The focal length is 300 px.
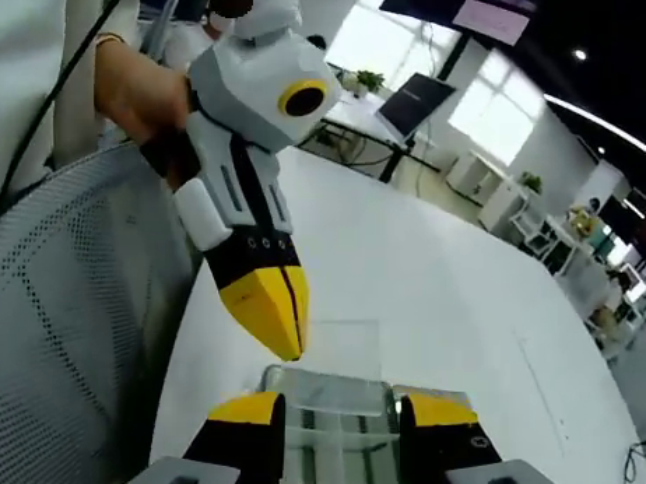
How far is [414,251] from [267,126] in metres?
0.472

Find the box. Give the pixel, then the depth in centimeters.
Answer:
(330, 483), 18.8 centimeters

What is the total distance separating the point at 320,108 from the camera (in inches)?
6.38

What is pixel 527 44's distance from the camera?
2925 millimetres

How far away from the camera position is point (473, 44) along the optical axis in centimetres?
355.8

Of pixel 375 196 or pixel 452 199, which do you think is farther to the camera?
pixel 452 199

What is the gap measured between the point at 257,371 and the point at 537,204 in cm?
369.9

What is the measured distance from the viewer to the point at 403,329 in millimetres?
379

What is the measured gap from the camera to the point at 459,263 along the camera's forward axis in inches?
24.36

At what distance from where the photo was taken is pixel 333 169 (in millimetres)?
737

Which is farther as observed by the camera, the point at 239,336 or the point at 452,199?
the point at 452,199

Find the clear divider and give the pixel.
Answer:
[346, 343]

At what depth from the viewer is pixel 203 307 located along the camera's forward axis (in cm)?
28.8

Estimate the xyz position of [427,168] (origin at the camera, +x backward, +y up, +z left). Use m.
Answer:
(-4.674, 1.264, -1.734)

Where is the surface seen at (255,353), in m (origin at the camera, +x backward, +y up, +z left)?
(-0.271, -0.108, 0.068)

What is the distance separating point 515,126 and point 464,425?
5.657 m

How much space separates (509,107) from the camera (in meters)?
3.981

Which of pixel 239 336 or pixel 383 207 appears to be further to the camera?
pixel 383 207

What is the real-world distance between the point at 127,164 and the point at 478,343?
20.71 inches
